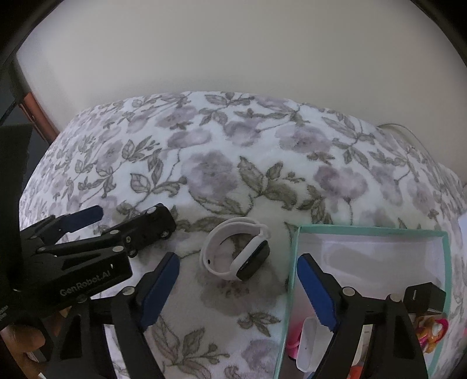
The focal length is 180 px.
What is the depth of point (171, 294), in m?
0.146
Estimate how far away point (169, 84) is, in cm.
32.5
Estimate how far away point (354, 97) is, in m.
0.226
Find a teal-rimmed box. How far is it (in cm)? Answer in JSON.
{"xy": [315, 229], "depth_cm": 13.8}
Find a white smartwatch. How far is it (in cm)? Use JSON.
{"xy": [255, 253], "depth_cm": 13.2}
